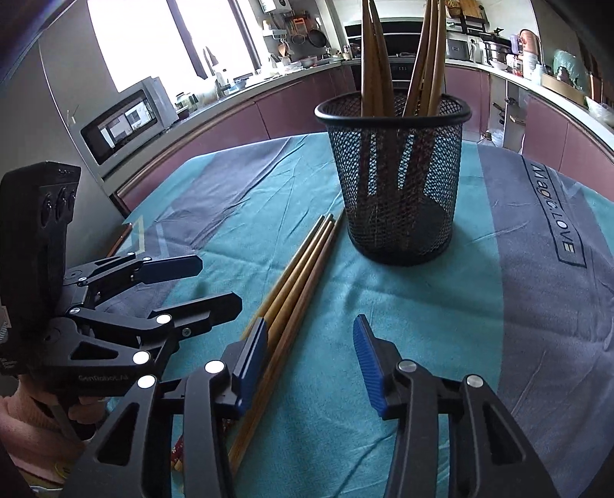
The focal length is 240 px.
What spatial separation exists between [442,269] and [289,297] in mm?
100

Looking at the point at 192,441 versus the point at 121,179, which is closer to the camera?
the point at 192,441

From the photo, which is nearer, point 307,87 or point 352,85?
point 307,87

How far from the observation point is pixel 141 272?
0.489ft

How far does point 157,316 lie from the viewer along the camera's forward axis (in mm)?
93

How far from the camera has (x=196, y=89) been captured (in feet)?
3.374

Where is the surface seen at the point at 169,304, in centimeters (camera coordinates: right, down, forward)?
(-12.2, 3.4, 17.8)

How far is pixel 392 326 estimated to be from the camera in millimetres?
122

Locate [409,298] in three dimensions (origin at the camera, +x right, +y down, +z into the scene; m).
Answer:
(0.060, 0.019, 0.129)

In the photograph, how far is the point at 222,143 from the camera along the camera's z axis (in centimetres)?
74.9

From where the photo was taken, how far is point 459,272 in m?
0.130

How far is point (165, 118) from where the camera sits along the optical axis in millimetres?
629

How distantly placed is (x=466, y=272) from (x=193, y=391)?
0.158m

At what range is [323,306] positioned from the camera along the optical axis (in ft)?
0.467

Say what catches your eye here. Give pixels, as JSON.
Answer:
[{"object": "teal-and-grey cloth", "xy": [537, 307]}]

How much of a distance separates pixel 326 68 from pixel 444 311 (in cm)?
192.6

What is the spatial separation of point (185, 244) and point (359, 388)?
0.219m

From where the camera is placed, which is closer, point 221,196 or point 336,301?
point 336,301
